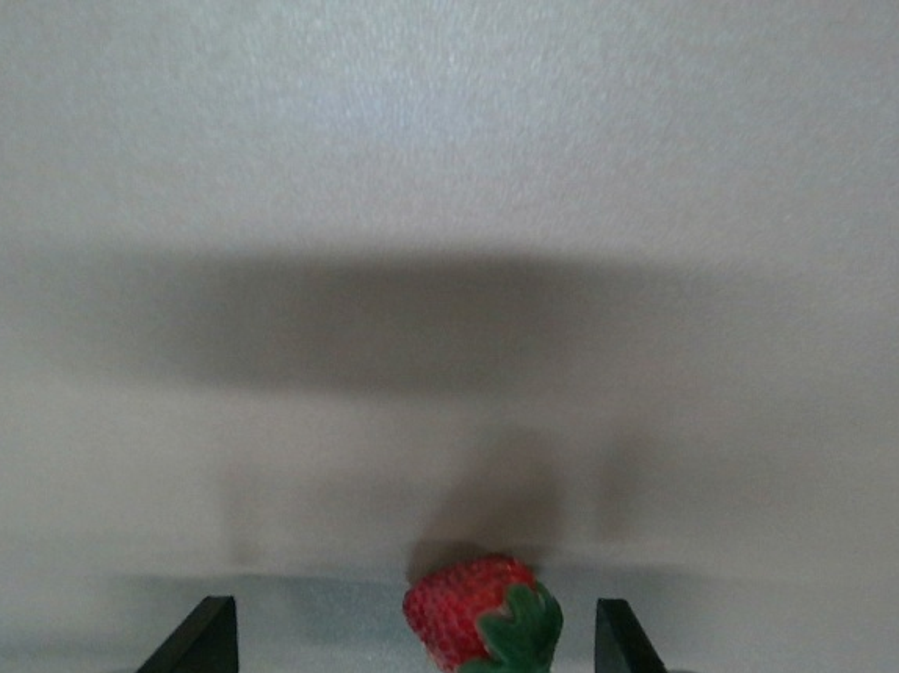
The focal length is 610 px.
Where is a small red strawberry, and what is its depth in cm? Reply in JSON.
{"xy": [487, 622], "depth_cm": 13.5}
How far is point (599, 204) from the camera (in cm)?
12.6
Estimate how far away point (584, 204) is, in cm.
12.6
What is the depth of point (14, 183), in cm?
12.1
